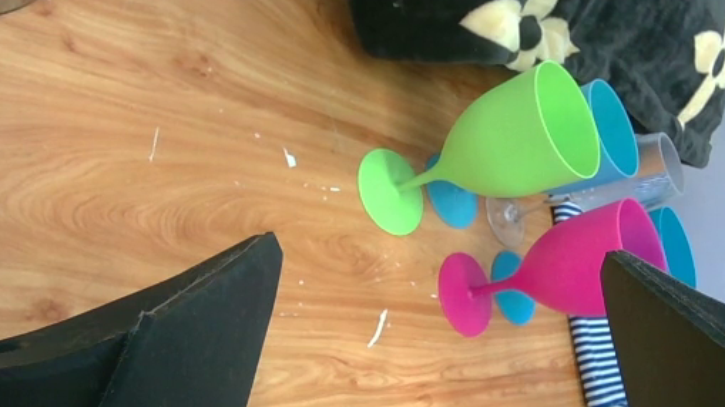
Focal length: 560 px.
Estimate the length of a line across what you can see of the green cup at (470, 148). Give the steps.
Actual size ≈ 18.3 cm
Endpoints: (359, 183), (590, 112)
Size in pixels = √((590 − 359)² + (183 − 112)²) = 242 px
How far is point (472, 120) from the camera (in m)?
0.372
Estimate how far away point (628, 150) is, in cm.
45.8
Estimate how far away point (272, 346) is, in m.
0.336
